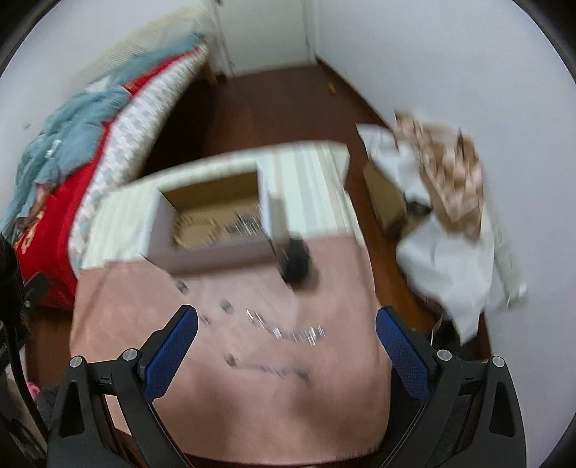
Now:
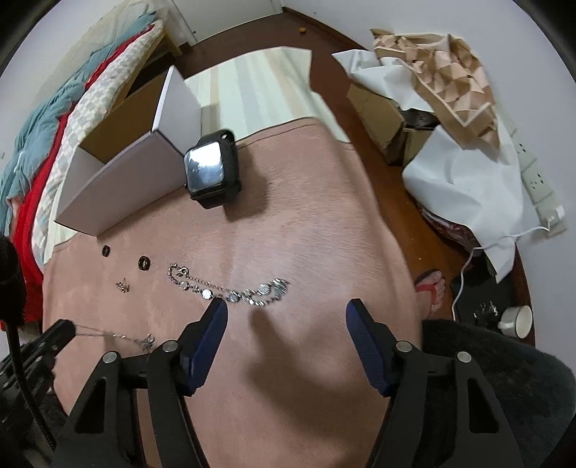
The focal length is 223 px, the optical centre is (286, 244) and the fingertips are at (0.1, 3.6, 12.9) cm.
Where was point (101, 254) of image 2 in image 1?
[175, 288]
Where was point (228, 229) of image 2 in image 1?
[293, 297]
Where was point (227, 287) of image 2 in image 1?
[290, 331]
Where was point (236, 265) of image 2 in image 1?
[296, 319]
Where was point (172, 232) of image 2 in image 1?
[251, 290]
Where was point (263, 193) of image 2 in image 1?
[316, 279]
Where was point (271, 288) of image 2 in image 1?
[315, 335]
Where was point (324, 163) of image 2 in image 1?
[352, 266]
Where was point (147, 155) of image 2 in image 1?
[252, 246]
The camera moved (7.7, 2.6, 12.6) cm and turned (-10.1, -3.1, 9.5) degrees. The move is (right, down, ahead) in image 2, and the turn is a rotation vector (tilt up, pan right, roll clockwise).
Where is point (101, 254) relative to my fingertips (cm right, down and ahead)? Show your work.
In image 1: (175, 288)
Lens distortion: too large to triangulate
Depth ≈ 19.8 cm
Right of the camera ≈ -22.2 cm
Down from the camera ≈ 1.1 cm
Offset = (right, down, depth) - fingertips = (-22.2, 1.1, 19.8) - (0.1, 3.6, 12.9) = (-22.3, -2.5, 6.9) cm
Between the fingers? no
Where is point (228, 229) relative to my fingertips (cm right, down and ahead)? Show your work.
In image 1: (293, 297)
Lens distortion: small
Without the rotation = (293, 297) rotated by (10.1, 3.1, -9.5) degrees = (310, 254)
Parallax in x = 310 - 228 = 82 px
Pixels from centre = 310 - 286 = 24 px
Depth = (focal length · move right - pixels from centre · move ahead) / parallax = (223 · 7.7 - 24 · 12.6) / 82 = (1717.1 - 302.4) / 82 = 1414.7 / 82 = 17.3 cm
Right of the camera ≈ -4.6 cm
Down from the camera ≈ -1.3 cm
Offset = (right, down, depth) - fingertips = (-4.6, -1.3, 17.3) - (0.1, 3.6, 12.9) = (-4.7, -4.9, 4.4) cm
Between the fingers? no
